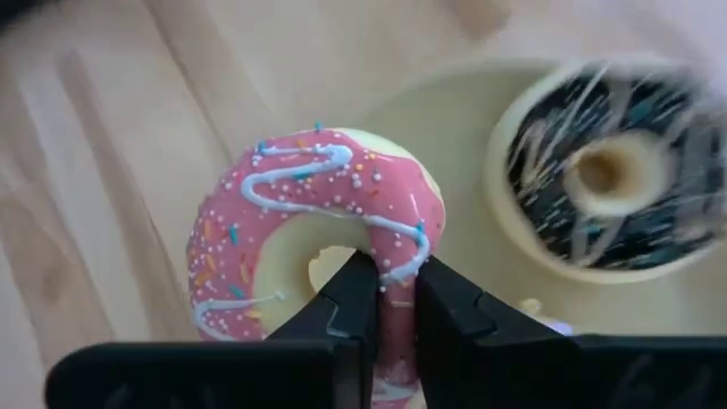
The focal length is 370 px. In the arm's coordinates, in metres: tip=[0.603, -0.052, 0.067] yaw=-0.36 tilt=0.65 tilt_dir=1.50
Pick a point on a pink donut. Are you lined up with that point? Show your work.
Pink donut: pixel (391, 267)
Going straight down, the gripper lands at: (397, 264)
Error right in the image ≈ 0.001 m
Error up in the image ≈ -0.004 m
Image right, in the arm's axes = (cos(yaw), sin(yaw)) = (cos(-0.36), sin(-0.36)) = (0.936, -0.352)
Image up, in the arm's axes = (-sin(yaw), cos(yaw)) = (0.352, 0.936)
Move = error right · image right + error up · image up = 0.001 · (0.936, -0.352) + (-0.004) · (0.352, 0.936) = (0.000, -0.004) m
Goal = tip + move = (0.603, -0.052) + (0.000, -0.004) = (0.603, -0.056) m
Length of the move = √(0.000² + (-0.004)²) = 0.004 m
Lined up (within 0.02 m)? 0.004 < 0.02, so yes
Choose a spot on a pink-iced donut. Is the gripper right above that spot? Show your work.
Pink-iced donut: pixel (318, 227)
Going straight down, the gripper lands at: (397, 264)
Error right in the image ≈ -0.016 m
Error up in the image ≈ 0.007 m
Image right, in the arm's axes = (cos(yaw), sin(yaw)) = (cos(-0.36), sin(-0.36)) = (0.936, -0.352)
Image up, in the arm's axes = (-sin(yaw), cos(yaw)) = (0.352, 0.936)
Move = error right · image right + error up · image up = -0.016 · (0.936, -0.352) + 0.007 · (0.352, 0.936) = (-0.013, 0.012) m
Goal = tip + move = (0.603, -0.052) + (-0.013, 0.012) = (0.590, -0.040) m
Length of the move = √((-0.013)² + 0.012²) = 0.018 m
Lined up (within 0.02 m)? 0.018 < 0.02, so yes
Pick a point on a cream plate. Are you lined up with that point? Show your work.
Cream plate: pixel (477, 114)
Going straight down, the gripper lands at: (397, 264)
Error right in the image ≈ 0.033 m
Error up in the image ≈ 0.072 m
Image right, in the arm's axes = (cos(yaw), sin(yaw)) = (cos(-0.36), sin(-0.36)) = (0.936, -0.352)
Image up, in the arm's axes = (-sin(yaw), cos(yaw)) = (0.352, 0.936)
Move = error right · image right + error up · image up = 0.033 · (0.936, -0.352) + 0.072 · (0.352, 0.936) = (0.056, 0.056) m
Goal = tip + move = (0.603, -0.052) + (0.056, 0.056) = (0.659, 0.004) m
Length of the move = √(0.056² + 0.056²) = 0.079 m
Lined up (within 0.02 m)? 0.079 ≥ 0.02, so no
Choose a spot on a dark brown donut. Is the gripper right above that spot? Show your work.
Dark brown donut: pixel (615, 170)
Going straight down, the gripper lands at: (397, 264)
Error right in the image ≈ 0.075 m
Error up in the image ≈ 0.034 m
Image right, in the arm's axes = (cos(yaw), sin(yaw)) = (cos(-0.36), sin(-0.36)) = (0.936, -0.352)
Image up, in the arm's axes = (-sin(yaw), cos(yaw)) = (0.352, 0.936)
Move = error right · image right + error up · image up = 0.075 · (0.936, -0.352) + 0.034 · (0.352, 0.936) = (0.082, 0.005) m
Goal = tip + move = (0.603, -0.052) + (0.082, 0.005) = (0.685, -0.047) m
Length of the move = √(0.082² + 0.005²) = 0.082 m
Lined up (within 0.02 m)? 0.082 ≥ 0.02, so no
